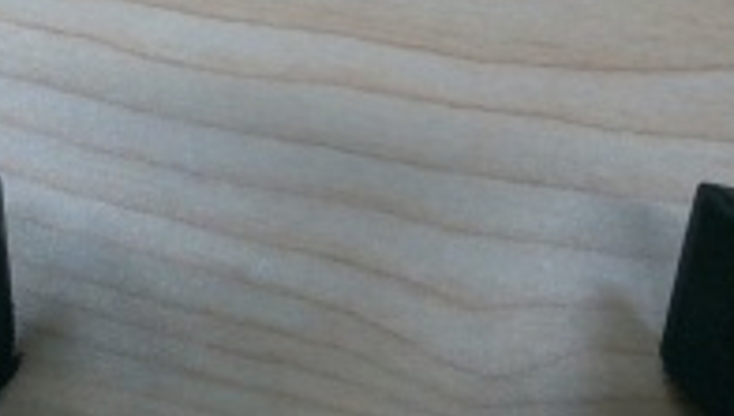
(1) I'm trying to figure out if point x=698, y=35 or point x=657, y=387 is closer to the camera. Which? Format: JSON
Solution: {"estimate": "point x=657, y=387"}
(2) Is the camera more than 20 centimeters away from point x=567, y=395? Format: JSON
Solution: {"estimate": false}
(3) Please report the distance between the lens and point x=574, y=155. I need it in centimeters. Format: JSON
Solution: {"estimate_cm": 11.9}
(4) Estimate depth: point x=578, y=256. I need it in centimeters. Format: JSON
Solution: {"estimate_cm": 11.2}
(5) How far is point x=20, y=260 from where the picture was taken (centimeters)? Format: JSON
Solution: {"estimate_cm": 10.2}
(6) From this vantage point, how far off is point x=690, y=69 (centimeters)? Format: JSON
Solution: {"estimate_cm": 12.8}
